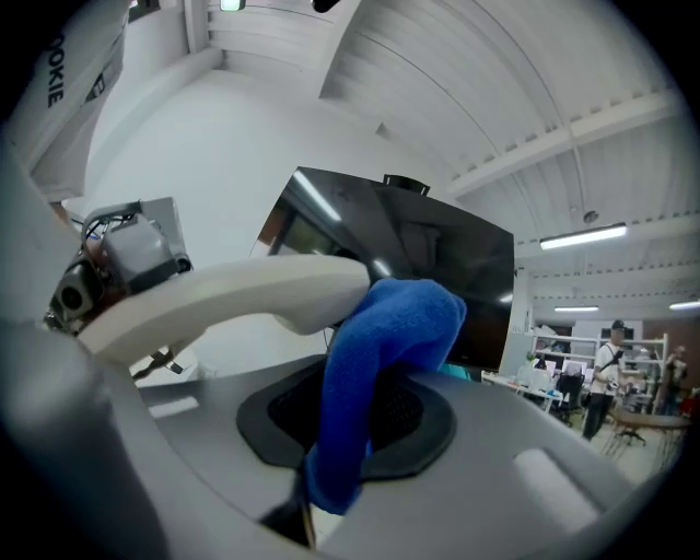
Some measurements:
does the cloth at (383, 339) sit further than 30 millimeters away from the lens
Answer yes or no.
Yes.

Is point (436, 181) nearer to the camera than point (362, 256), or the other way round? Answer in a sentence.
It's point (362, 256).

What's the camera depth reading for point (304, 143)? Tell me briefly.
Somewhere near 1161 millimeters.

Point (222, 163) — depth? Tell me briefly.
Around 925 millimeters.

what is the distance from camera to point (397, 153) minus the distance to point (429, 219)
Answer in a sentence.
The gap is 814 millimeters.

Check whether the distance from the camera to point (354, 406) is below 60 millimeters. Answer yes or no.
No.

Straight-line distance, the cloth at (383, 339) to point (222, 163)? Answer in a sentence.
It comes to 1583 millimeters.

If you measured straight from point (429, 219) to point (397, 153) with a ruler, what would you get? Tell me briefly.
Estimated: 1335 millimeters.

